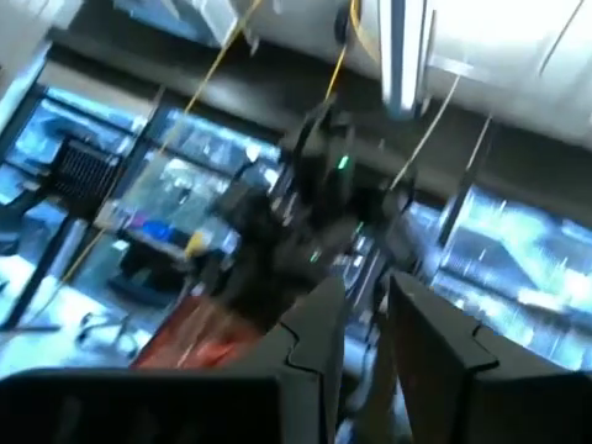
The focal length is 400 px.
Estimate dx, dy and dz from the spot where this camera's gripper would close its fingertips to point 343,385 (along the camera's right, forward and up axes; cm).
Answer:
(11.0, 95.5, -42.0)

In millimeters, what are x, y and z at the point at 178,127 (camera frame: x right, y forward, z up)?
(-1046, 3682, 846)

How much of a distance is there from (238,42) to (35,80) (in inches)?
69.20

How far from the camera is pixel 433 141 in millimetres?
3259

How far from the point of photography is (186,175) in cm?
363.5

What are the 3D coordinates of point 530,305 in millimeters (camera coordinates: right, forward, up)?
(1873, 3014, -664)

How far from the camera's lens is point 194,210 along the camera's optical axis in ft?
11.670

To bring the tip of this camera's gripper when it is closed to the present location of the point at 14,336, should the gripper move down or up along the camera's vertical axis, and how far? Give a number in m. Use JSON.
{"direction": "down", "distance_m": 0.577}

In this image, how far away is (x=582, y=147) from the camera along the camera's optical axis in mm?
3077

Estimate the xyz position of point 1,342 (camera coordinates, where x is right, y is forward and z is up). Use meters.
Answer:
(-1.460, 2.094, -0.600)

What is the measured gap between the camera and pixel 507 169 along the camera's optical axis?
310.6cm

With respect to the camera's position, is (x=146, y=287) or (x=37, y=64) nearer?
(x=146, y=287)

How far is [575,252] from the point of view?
9.922 feet

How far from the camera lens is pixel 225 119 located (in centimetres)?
365.8

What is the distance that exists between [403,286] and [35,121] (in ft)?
13.666

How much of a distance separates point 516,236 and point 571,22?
1.596 m

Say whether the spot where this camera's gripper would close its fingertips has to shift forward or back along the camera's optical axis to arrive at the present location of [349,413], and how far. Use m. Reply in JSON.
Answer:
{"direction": "forward", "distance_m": 0.921}

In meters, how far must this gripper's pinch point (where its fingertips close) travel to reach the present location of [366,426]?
0.690

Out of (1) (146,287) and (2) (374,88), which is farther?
(2) (374,88)

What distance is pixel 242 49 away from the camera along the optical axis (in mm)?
3641

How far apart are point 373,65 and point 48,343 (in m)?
3.033

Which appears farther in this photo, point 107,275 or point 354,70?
point 354,70

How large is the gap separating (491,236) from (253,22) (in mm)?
2710

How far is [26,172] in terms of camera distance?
324.5cm

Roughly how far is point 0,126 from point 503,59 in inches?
149.58
